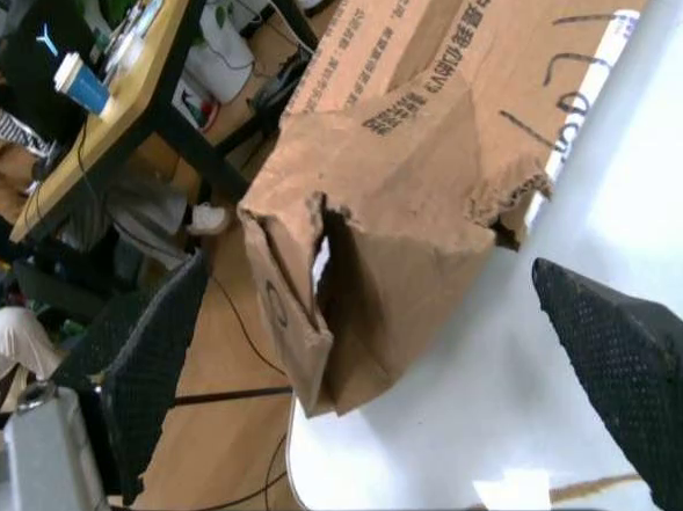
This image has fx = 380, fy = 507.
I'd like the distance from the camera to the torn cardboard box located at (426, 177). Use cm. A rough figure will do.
Around 12 centimeters.
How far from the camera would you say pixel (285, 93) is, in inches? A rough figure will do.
Close to 68 inches.
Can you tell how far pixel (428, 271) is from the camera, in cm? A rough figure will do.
I'd estimate 11 centimeters.
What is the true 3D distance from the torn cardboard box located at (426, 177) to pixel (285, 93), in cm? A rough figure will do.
The distance is about 172 centimeters.
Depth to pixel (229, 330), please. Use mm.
It's about 1583 millimeters away.
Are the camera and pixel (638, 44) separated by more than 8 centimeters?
Yes.
